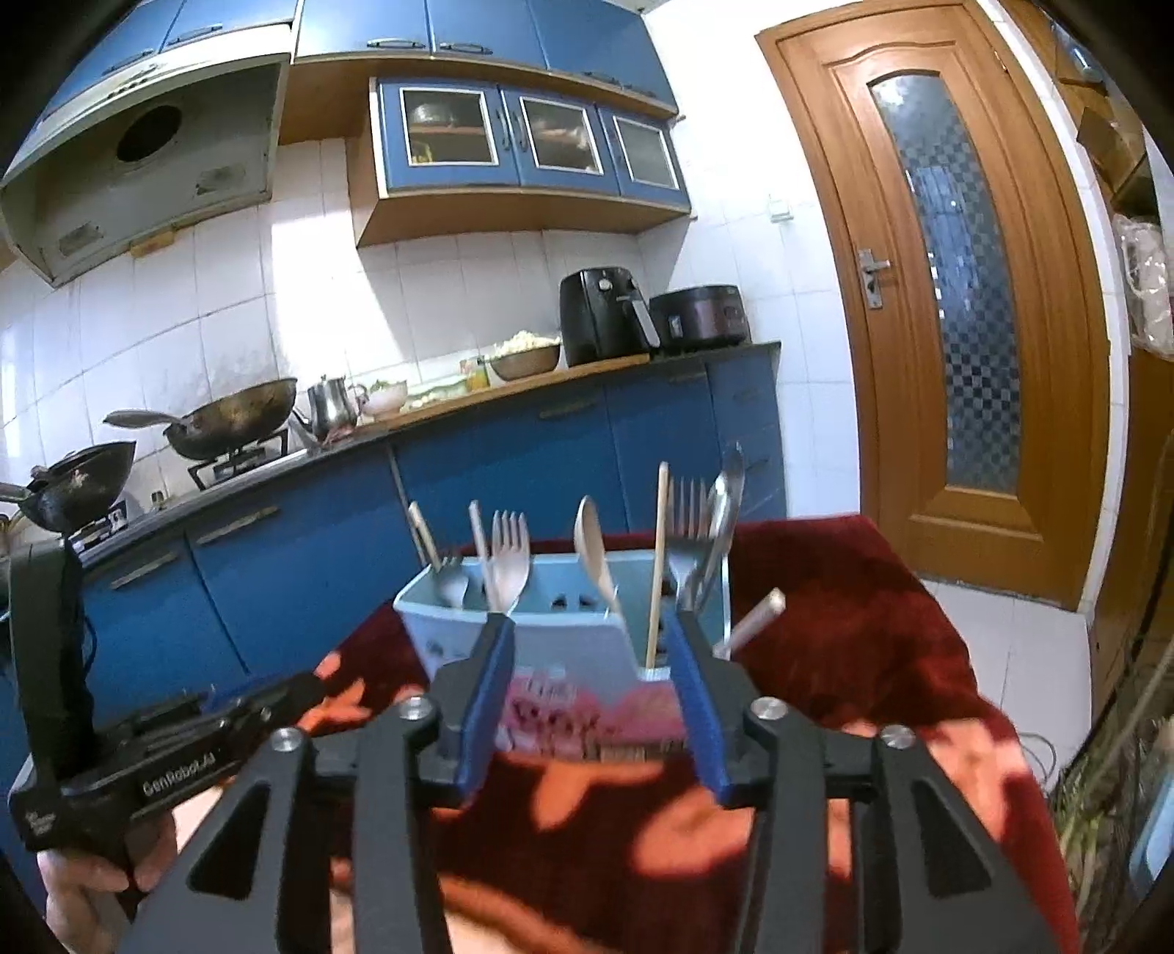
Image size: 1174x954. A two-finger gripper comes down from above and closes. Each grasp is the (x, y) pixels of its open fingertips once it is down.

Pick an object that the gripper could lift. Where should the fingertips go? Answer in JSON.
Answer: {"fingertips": [[725, 611], [784, 692]]}

